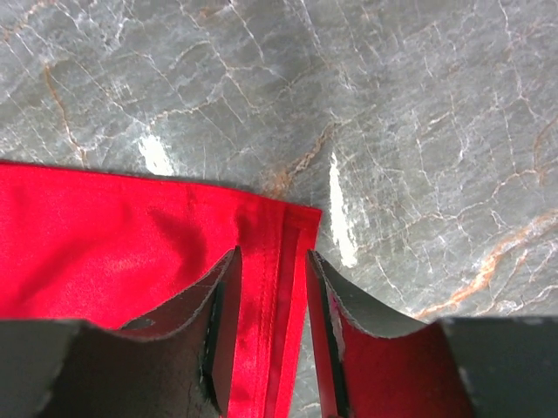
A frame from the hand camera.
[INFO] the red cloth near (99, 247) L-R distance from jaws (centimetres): 8.1 to the left
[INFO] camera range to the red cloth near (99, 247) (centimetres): 15.9
